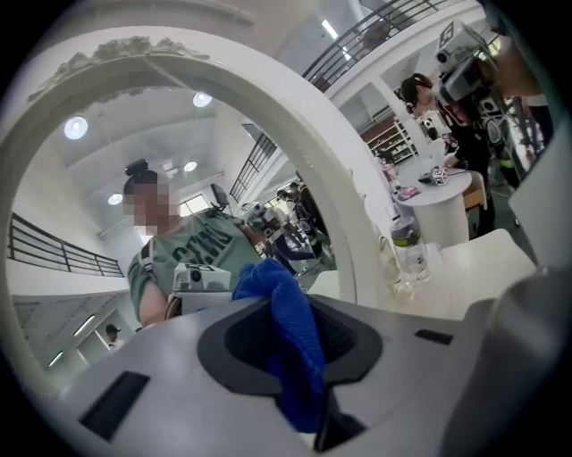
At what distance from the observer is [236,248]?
0.50 metres

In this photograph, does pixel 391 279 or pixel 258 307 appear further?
pixel 391 279

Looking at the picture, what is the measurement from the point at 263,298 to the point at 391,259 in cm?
28.0

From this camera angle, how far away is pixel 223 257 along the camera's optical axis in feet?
1.49

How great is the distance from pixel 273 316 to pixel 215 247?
18.02 inches

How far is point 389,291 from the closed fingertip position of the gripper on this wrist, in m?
0.26

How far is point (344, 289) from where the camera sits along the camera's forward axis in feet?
0.66

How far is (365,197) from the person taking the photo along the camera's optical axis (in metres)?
0.27

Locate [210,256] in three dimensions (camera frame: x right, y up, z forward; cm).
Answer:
(-26.9, -10.4, 43.5)

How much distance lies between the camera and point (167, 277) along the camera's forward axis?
0.32 m

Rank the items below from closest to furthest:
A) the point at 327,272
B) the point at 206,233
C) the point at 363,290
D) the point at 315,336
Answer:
the point at 315,336, the point at 363,290, the point at 206,233, the point at 327,272

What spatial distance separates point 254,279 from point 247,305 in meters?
0.03

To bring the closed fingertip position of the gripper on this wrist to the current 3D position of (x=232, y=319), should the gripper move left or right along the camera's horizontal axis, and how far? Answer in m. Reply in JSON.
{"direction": "left", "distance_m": 0.038}

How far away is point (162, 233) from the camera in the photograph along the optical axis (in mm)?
413

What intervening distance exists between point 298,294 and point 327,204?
0.17 metres

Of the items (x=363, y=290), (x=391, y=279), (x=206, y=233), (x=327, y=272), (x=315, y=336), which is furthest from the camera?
(x=327, y=272)

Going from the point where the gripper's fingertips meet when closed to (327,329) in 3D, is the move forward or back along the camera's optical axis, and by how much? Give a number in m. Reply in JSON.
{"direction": "back", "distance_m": 0.039}

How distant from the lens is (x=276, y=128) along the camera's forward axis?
214mm

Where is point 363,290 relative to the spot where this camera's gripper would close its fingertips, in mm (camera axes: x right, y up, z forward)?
(115, -49, 79)

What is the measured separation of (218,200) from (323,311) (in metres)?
0.58

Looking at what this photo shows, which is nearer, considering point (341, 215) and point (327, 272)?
point (341, 215)

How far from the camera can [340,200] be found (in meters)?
0.22

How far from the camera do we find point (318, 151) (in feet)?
0.68

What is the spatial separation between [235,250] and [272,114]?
1.467ft

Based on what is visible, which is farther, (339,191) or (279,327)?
(339,191)

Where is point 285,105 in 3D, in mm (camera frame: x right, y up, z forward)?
(-2, 211, 187)

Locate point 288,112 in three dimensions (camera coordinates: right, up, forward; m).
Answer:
(0.003, 0.198, 0.189)
